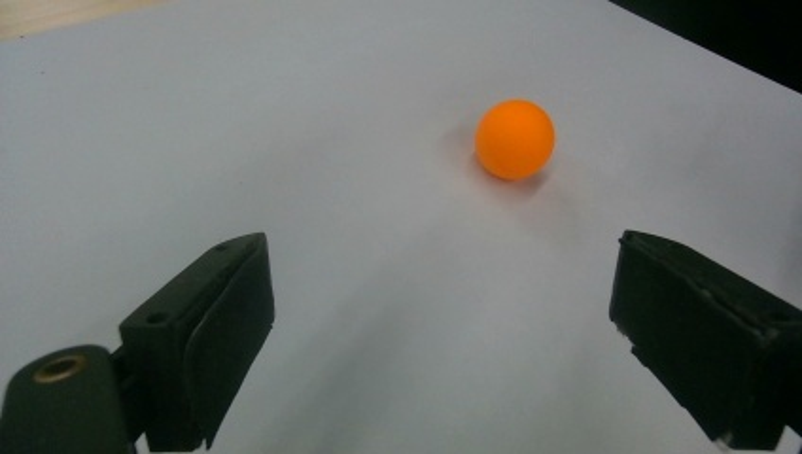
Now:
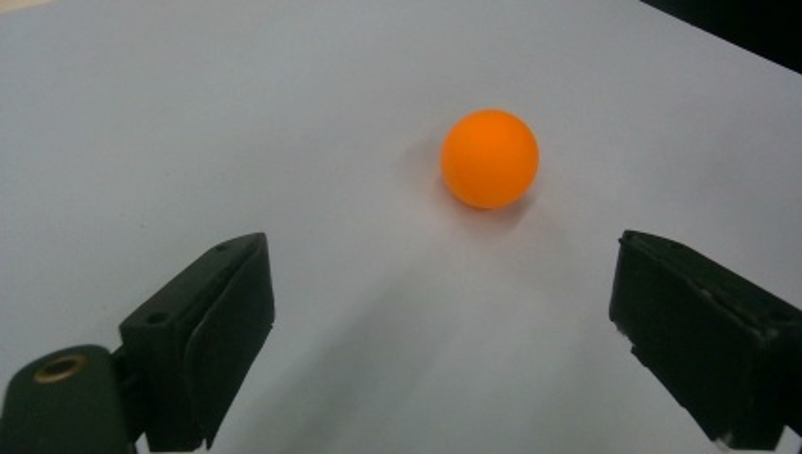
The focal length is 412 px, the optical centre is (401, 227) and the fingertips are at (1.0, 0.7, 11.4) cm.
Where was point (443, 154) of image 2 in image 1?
[478, 134]
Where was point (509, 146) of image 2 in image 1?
[533, 128]
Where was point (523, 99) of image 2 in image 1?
[539, 96]
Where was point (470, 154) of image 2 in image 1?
[501, 134]
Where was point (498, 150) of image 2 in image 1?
[524, 131]
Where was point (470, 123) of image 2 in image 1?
[500, 110]
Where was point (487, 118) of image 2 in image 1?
[514, 106]
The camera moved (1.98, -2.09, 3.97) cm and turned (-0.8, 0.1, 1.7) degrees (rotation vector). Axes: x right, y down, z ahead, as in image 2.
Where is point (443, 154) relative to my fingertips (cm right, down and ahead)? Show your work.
In image 1: (478, 134)
Lens distortion: small
Corrected for the turn = (478, 134) rotated by (0.8, -0.1, -1.7) degrees = (475, 126)
Disparity in x = 475 - 443 = 32 px
Pixels from centre = 475 - 401 = 74 px
Depth = (focal length * move right - pixels from centre * move ahead) / disparity = (412 * 1.98 - 74 * 3.97) / 32 = (815.76 - 293.78) / 32 = 521.98 / 32 = 16.3 cm
Right of the camera = (x - centre x) * depth / focal length = (443 - 401) * 16.3 / 412 = 1.7 cm
Down from the camera = (y - centre y) * depth / focal length = (154 - 227) * 16.3 / 412 = -2.9 cm
From the fingertips = (right, down, depth) - fingertips = (1.7, -2.9, 16.3) - (1.0, 0.7, 11.4) = (0.7, -3.6, 4.9) cm
If I closed now, would that point be between the fingertips? no
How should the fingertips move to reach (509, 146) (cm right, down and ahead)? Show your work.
In image 1: (533, 128)
Lens distortion: small
Corrected for the turn = (533, 128) rotated by (0.8, -0.1, -1.7) degrees = (530, 118)
Disparity in y = 118 - 146 = -28 px
Pixels from centre = 118 - 227 = -109 px
Depth = (focal length * move down - pixels from centre * move ahead) / disparity = (412 * (-2.09) - (-109) * 3.97) / (-28) = (-861.08 - (-432.73)) / (-28) = -428.35 / (-28) = 15.3 cm
Right of the camera = (x - centre x) * depth / focal length = (509 - 401) * 15.3 / 412 = 4.0 cm
Down from the camera = (y - centre y) * depth / focal length = (146 - 227) * 15.3 / 412 = -3.0 cm
From the fingertips = (right, down, depth) - fingertips = (4.0, -3.0, 15.3) - (1.0, 0.7, 11.4) = (3.0, -3.7, 3.9) cm
If I closed now, would that point be between the fingertips? no
